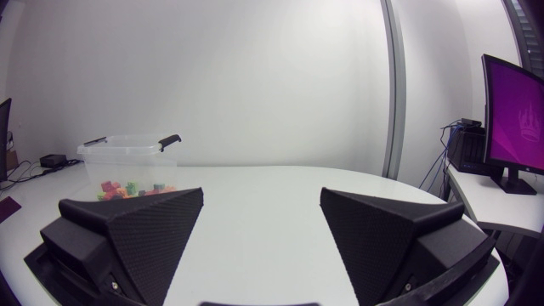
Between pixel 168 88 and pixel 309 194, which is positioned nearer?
pixel 309 194

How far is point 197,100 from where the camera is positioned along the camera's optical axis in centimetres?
74.9

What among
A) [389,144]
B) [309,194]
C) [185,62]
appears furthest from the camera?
[185,62]

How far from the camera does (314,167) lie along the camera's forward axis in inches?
30.90

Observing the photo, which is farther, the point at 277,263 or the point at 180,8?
the point at 180,8

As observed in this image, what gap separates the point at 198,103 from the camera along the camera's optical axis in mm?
751

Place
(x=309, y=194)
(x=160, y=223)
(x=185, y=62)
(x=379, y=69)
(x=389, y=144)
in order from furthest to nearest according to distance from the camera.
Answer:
(x=379, y=69), (x=185, y=62), (x=389, y=144), (x=309, y=194), (x=160, y=223)

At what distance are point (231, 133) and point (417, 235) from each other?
0.776 metres

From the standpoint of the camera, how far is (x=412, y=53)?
74.5 cm

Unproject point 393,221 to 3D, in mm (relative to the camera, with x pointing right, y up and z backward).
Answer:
(40, -24, -46)

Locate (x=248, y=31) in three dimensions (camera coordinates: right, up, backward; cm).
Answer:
(-6.5, 46.5, -70.3)

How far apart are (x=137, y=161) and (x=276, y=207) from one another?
13.85 inches

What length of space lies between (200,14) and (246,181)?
72.0 cm

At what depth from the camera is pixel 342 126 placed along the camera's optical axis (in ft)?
2.692

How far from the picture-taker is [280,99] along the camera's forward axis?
2.545 ft

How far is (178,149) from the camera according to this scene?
0.782 meters

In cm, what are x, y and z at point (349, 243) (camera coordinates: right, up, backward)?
(3.7, -4.3, -6.9)

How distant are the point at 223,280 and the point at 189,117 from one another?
66.0 centimetres

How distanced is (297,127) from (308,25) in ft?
1.516

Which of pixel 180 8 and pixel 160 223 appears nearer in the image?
pixel 160 223

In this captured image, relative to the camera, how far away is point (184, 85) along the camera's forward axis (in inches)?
28.75

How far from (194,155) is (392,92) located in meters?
0.838

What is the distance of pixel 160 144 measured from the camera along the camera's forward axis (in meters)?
0.376
